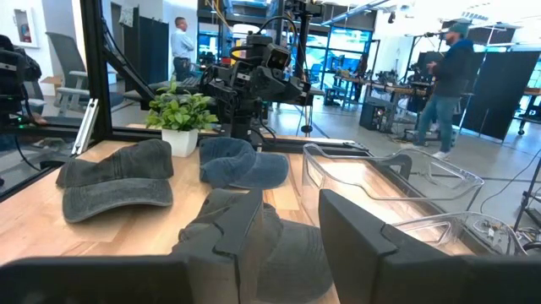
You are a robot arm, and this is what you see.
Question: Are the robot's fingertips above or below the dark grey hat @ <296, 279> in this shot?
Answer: In the shot, the robot's fingertips are above the dark grey hat @ <296, 279>.

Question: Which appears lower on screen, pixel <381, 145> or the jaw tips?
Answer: The jaw tips are lower in the photo.

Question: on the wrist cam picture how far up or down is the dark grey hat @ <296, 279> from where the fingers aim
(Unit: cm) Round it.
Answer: Should be 16 cm down.

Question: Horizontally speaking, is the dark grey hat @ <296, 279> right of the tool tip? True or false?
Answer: true

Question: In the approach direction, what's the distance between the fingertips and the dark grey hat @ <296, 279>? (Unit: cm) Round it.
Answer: I'd say 12 cm.

